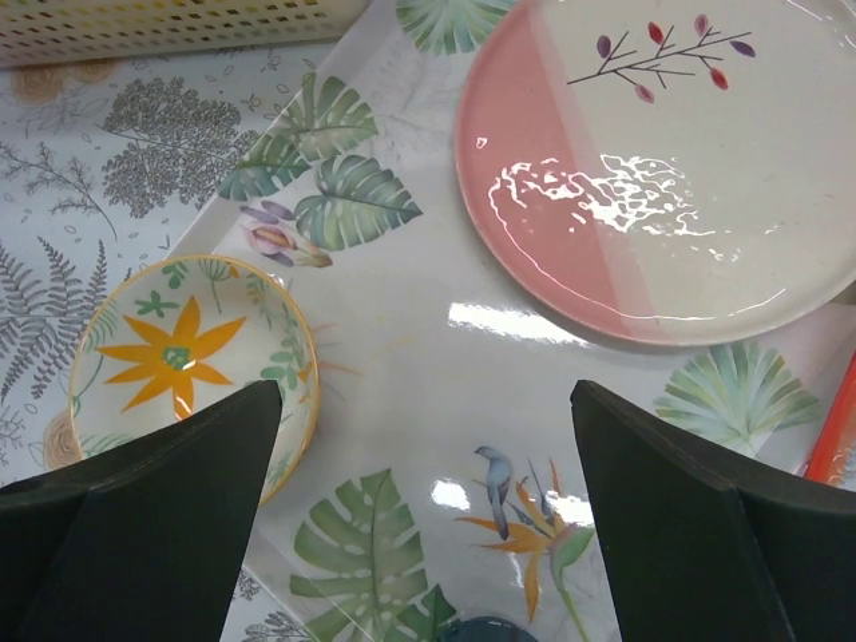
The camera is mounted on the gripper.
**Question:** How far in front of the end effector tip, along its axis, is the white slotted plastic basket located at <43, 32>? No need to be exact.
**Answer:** Roughly 23 cm ahead of the tips.

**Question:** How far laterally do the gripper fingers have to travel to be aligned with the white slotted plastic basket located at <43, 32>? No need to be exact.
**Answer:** Looks like 21 cm left.

